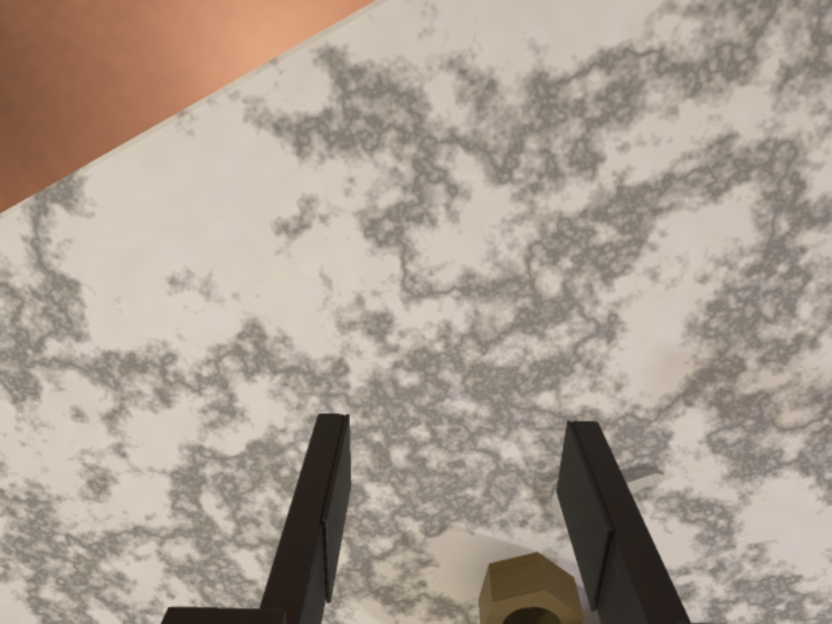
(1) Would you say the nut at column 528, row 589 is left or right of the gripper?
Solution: Right.
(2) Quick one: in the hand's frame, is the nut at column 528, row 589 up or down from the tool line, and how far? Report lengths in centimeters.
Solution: Down by 10.9 cm.
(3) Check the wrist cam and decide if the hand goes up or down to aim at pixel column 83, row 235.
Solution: Up.
